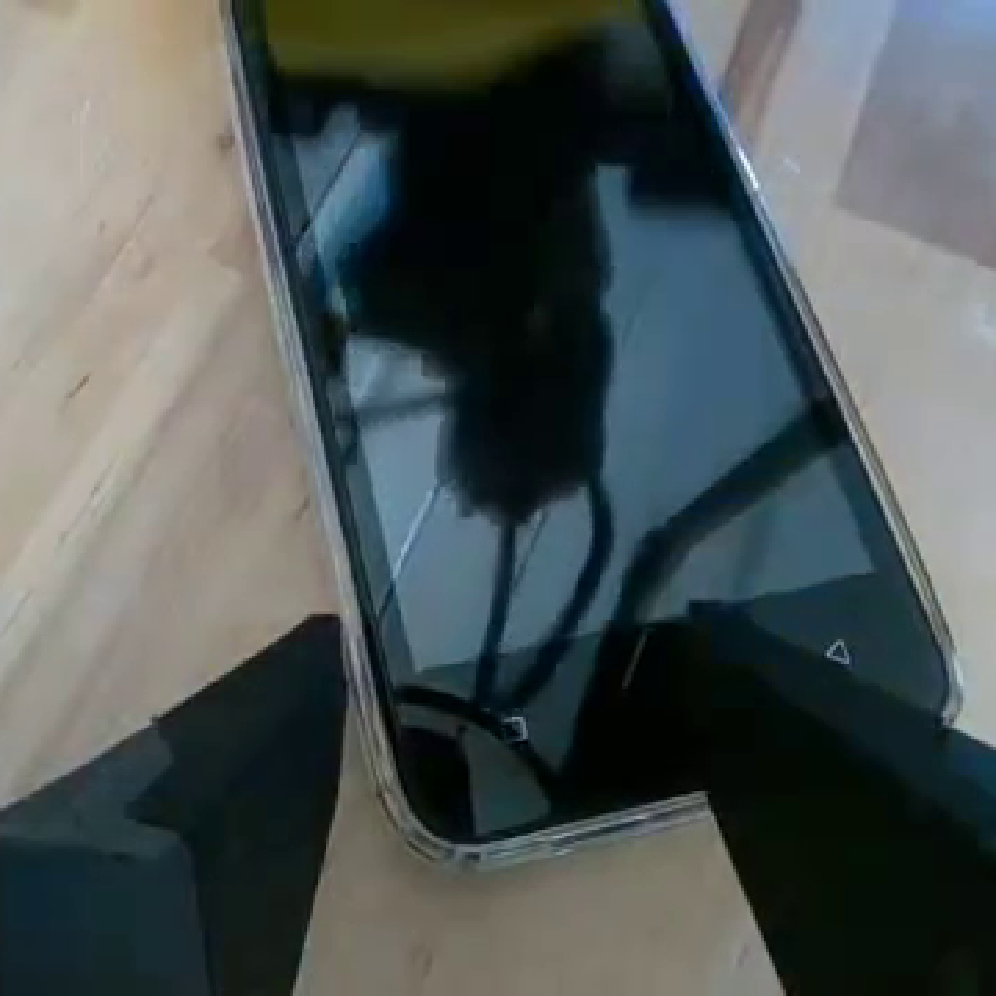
What's the distance from the claw tips to the phone at x=601, y=474 in centimetres? Round it. Digits only.
3
